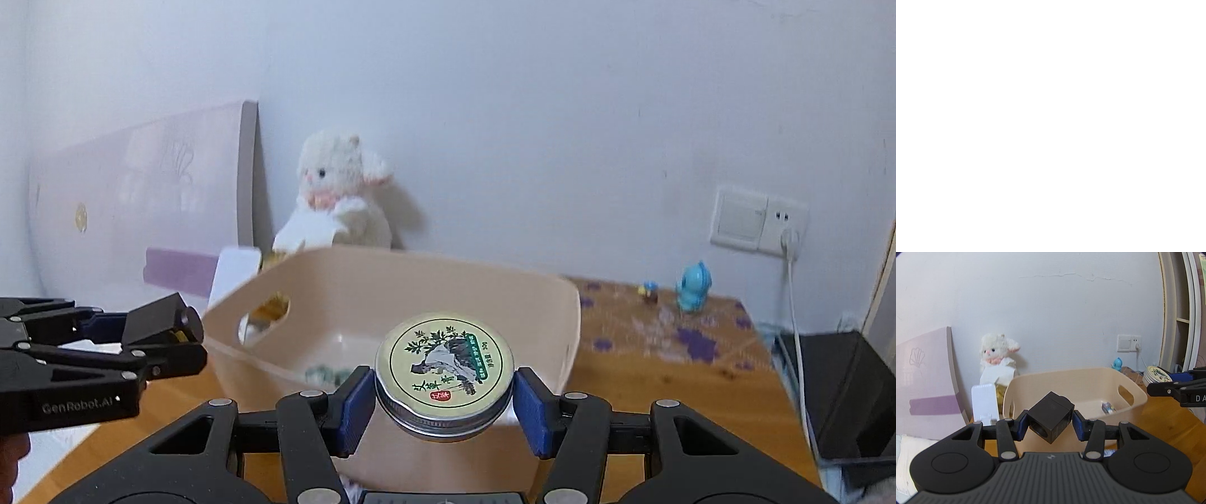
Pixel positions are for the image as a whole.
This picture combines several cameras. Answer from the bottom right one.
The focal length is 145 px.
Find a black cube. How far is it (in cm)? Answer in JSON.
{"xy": [1051, 416], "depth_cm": 12.9}
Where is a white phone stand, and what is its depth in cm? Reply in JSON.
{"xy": [984, 401], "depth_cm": 32.4}
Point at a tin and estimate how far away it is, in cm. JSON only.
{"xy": [1157, 375], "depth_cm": 16.6}
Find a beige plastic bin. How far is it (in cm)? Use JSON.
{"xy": [1136, 393], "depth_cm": 29.9}
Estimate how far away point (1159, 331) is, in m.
0.691
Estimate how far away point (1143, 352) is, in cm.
72.7
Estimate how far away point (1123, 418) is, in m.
0.236
